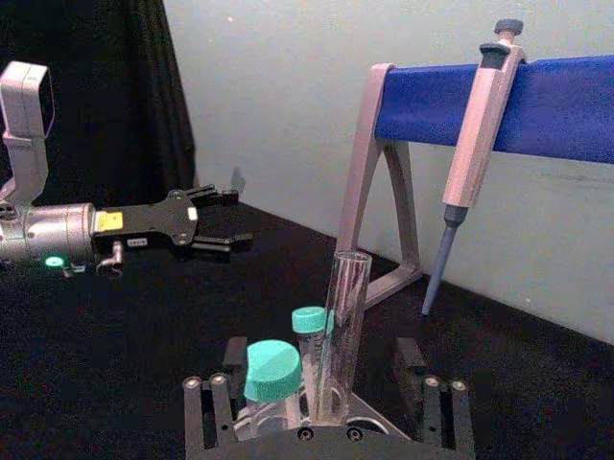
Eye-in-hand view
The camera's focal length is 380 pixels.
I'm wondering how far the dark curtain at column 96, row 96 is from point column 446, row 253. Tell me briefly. Estimated: 35.5 inches.
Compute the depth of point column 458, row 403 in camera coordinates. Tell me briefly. Maybe 5.0 inches.
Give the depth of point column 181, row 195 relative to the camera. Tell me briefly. 16.4 inches from the camera.
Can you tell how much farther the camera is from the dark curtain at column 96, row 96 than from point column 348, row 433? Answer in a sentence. Depth difference is 30.9 inches.
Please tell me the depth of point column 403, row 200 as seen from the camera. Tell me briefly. Depth: 18.2 inches.
